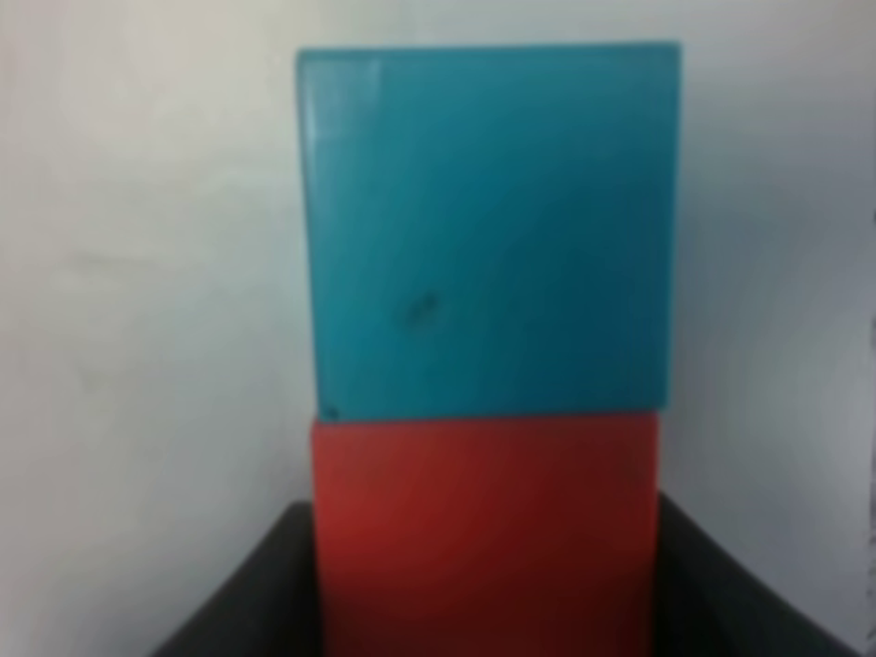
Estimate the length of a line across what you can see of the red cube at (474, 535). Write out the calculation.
Actual size ≈ 4.0 cm
Edges: (315, 535), (656, 535)
Apparent size = 656 − 315 = 341 px
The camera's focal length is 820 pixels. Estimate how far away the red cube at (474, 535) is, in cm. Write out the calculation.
Depth = focal length × actual size / apparent size = 820 × 4.0 / 341 = 9.6 cm
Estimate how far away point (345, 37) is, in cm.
12.3
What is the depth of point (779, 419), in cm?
14.5
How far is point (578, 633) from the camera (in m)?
0.099
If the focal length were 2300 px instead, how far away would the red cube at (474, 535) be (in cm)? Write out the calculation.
Depth = focal length × actual size / apparent size = 2300 × 4.0 / 341 = 27.0 cm
